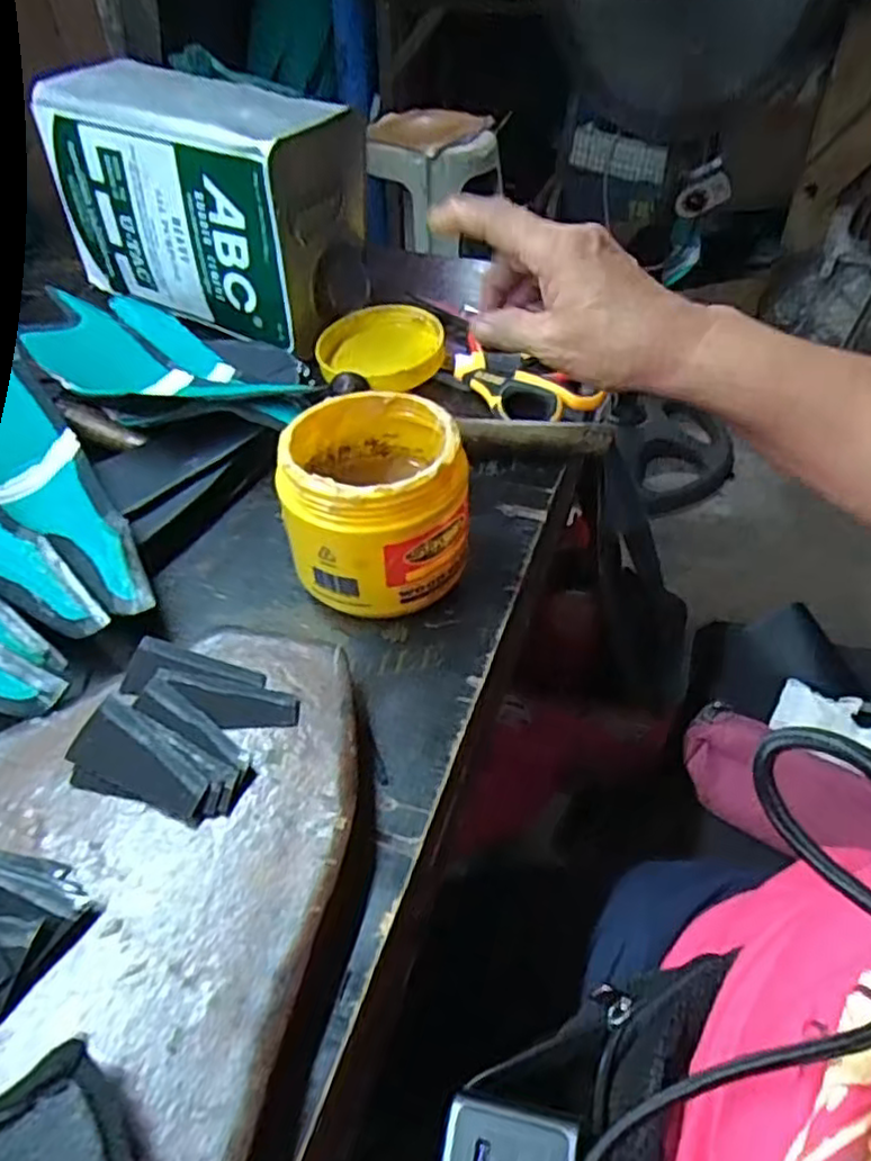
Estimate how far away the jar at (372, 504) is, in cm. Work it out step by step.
Endpoints: (372, 390), (372, 618)
Real size ≈ 11.9 cm
Size in the image = 618 − 390 = 228 px
Focal length ≈ 760 px
Distance from the camera = focal length × real size / size in the image = 760 × 11.9 / 228 = 39.7 cm
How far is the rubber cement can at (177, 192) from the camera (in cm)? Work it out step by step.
Endpoints: (36, 128), (365, 128)
Real size ≈ 25.3 cm
Size in the image = 365 − 36 = 329 px
Distance from the camera = focal length × real size / size in the image = 760 × 25.3 / 329 = 58.4 cm
